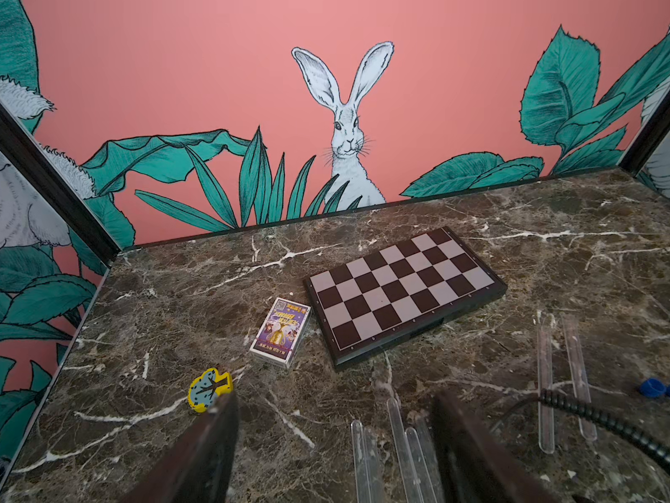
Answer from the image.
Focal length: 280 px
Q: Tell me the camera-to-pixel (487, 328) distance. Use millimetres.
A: approximately 418mm
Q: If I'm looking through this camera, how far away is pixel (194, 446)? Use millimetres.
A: approximately 70mm
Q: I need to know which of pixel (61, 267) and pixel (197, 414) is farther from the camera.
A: pixel (61, 267)
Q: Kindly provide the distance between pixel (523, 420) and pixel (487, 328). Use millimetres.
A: approximately 112mm
